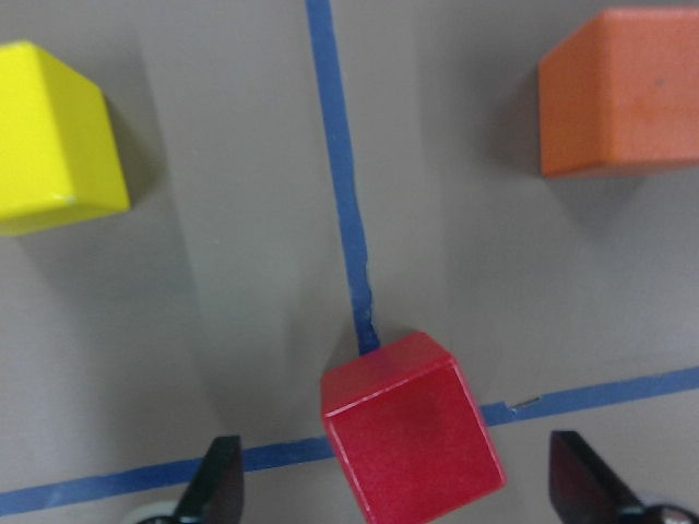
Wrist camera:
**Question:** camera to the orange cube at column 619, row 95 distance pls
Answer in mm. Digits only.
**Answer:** 187

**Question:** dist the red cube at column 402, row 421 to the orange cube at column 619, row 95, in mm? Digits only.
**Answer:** 147

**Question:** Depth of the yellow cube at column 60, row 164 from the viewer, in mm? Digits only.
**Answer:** 175

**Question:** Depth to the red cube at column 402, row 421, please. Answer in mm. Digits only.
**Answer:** 192

